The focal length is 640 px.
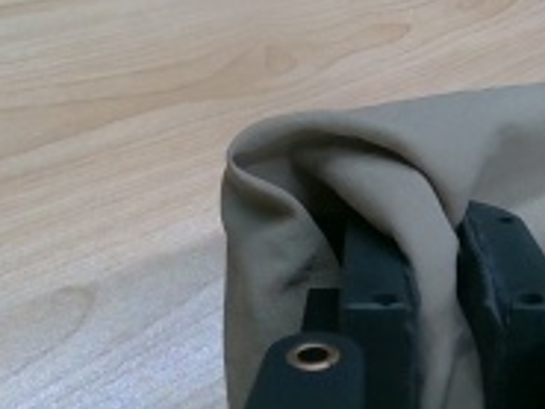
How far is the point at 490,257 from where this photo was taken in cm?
8.6

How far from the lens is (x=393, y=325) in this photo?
0.253 feet

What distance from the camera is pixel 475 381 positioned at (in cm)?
8.3

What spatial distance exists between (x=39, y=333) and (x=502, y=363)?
0.122 m

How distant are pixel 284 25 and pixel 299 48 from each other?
13 mm

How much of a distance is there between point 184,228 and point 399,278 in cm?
10.8

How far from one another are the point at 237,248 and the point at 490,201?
53mm

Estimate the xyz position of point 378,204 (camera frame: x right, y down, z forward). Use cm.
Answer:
(1.6, 0.0, 9.6)

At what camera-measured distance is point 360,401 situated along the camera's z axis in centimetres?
6.3

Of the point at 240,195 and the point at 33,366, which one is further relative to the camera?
the point at 33,366

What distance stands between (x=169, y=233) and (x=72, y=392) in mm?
48

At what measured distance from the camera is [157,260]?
0.582 ft

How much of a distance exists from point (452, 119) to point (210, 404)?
0.090m

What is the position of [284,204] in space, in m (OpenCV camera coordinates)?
(0.002, 0.000, 0.105)

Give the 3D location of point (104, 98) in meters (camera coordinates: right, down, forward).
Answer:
(-0.051, -0.033, 0.209)

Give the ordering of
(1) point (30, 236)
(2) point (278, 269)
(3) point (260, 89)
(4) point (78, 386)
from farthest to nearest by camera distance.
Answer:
(3) point (260, 89), (1) point (30, 236), (4) point (78, 386), (2) point (278, 269)

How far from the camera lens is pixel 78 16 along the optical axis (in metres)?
0.229

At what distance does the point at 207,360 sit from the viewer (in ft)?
0.532

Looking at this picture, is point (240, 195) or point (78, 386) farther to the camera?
point (78, 386)

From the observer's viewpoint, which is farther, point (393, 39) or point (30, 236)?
point (393, 39)

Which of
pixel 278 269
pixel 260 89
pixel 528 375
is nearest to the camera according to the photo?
pixel 528 375

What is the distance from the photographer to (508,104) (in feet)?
0.394

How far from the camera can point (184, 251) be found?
18.0cm
